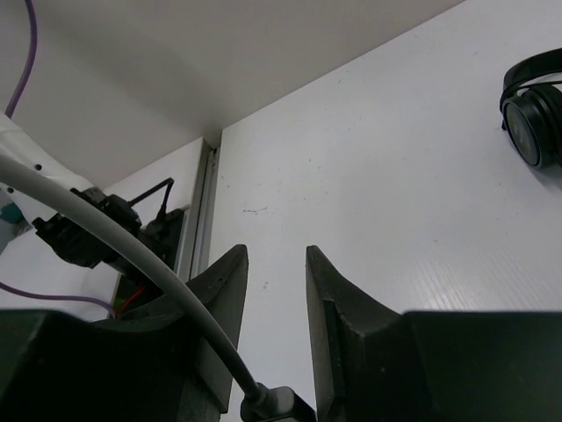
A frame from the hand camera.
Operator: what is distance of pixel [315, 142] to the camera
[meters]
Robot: 0.497m
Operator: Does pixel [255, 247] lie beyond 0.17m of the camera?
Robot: yes
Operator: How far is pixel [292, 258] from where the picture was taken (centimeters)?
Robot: 38.0cm
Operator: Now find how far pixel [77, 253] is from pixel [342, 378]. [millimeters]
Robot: 403mm
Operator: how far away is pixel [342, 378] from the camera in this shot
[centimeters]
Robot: 6.2cm
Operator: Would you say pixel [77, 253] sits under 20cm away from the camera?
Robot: no
